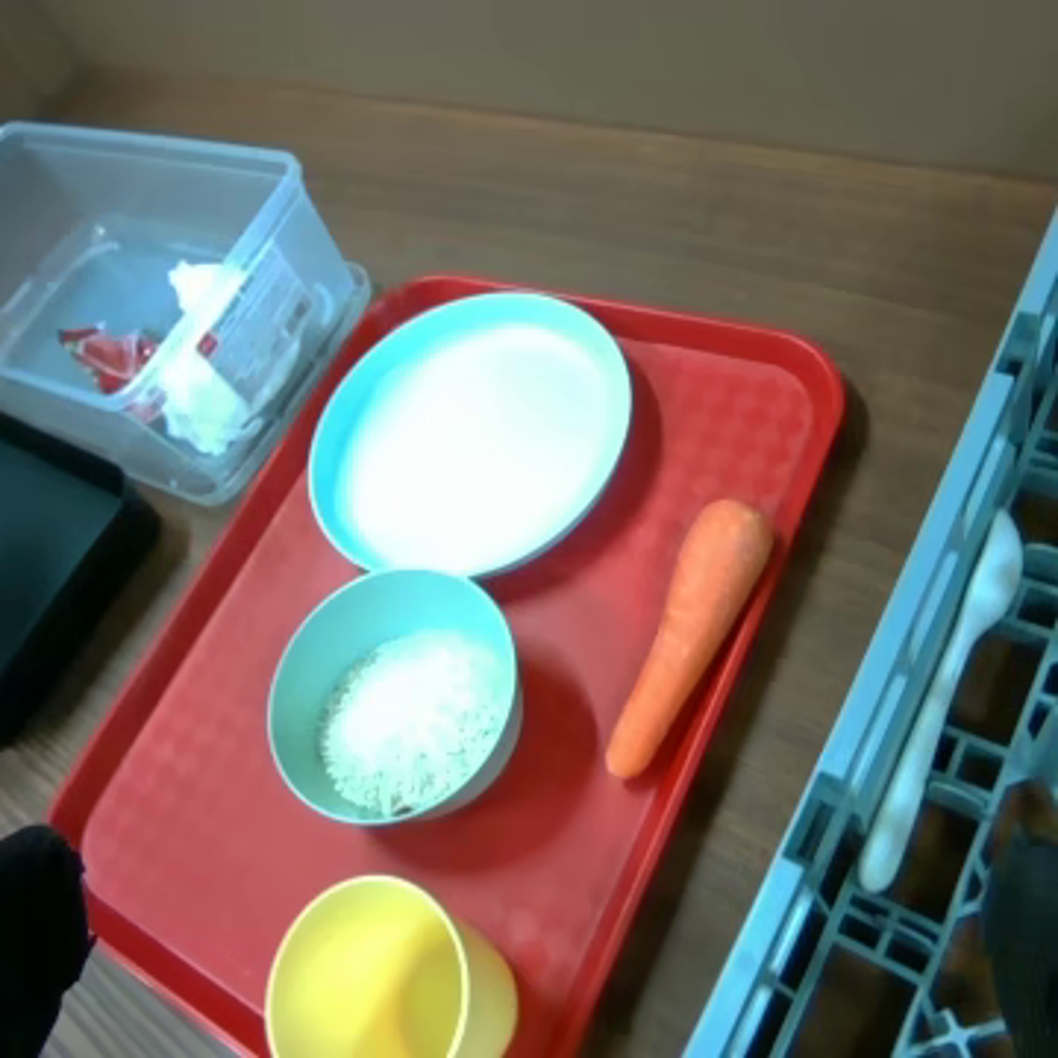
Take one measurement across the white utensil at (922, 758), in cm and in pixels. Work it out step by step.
Physical size: about 15.0 cm
Edges: (870, 891), (1015, 528)
Apparent size = sqrt((1015 - 870)^2 + (891 - 528)^2) = 391 px
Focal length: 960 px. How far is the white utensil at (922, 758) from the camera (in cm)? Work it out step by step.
Depth = focal length * physical size / apparent size = 960 * 15.0 / 391 = 36.8 cm
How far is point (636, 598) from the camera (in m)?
0.452
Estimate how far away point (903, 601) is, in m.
0.310
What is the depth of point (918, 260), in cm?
49.7
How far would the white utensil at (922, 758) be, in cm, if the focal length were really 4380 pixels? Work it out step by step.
Depth = focal length * physical size / apparent size = 4380 * 15.0 / 391 = 168.0 cm
